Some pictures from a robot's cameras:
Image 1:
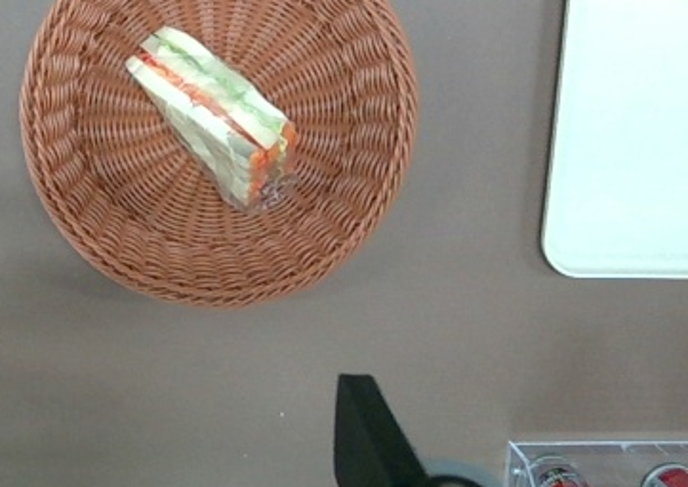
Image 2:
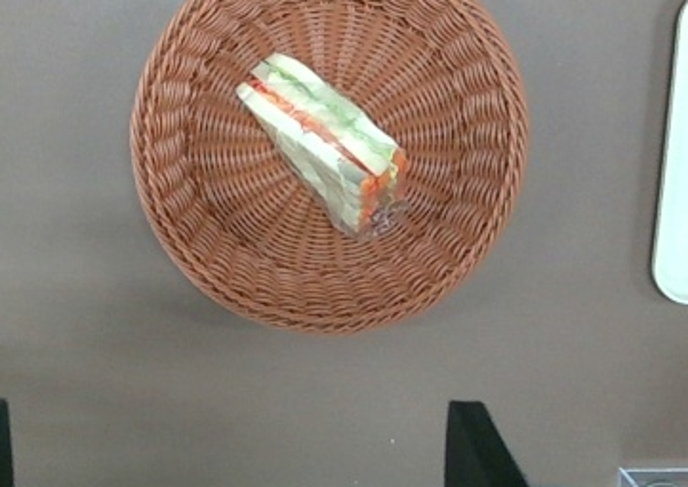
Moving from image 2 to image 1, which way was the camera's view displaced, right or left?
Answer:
Right
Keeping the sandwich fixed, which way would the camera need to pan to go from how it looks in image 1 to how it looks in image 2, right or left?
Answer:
Left
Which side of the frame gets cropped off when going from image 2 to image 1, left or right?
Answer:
Left
